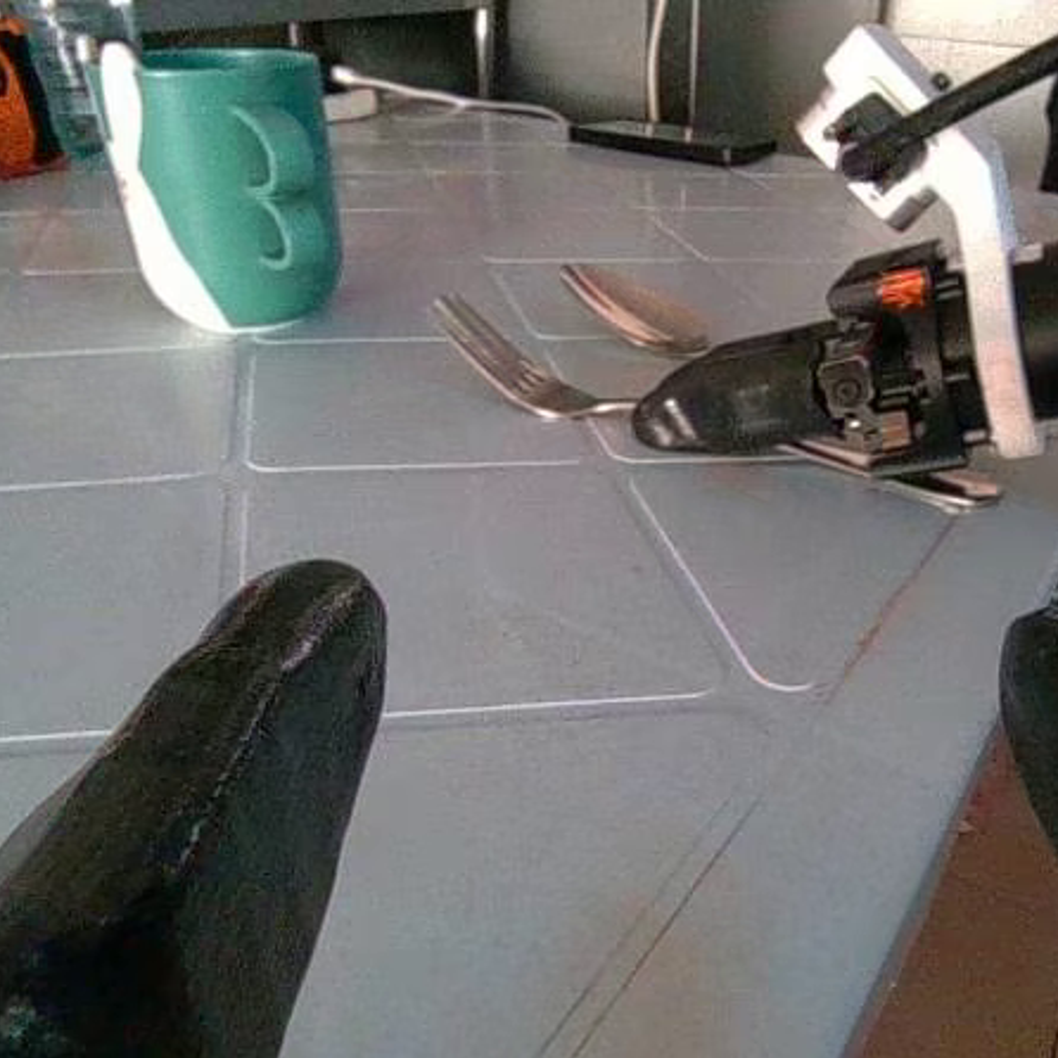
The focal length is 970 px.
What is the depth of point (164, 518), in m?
0.252
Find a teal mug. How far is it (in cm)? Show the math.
Position in the image: (214, 131)
Opposite edges: (121, 194), (328, 169)
Apparent size = sqrt((328 - 121)^2 + (194 - 169)^2) = 209 px
Actual size ≈ 7.1 cm
Depth = focal length * actual size / apparent size = 970 * 7.1 / 209 = 33.0 cm
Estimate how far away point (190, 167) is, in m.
0.317
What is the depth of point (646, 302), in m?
0.365
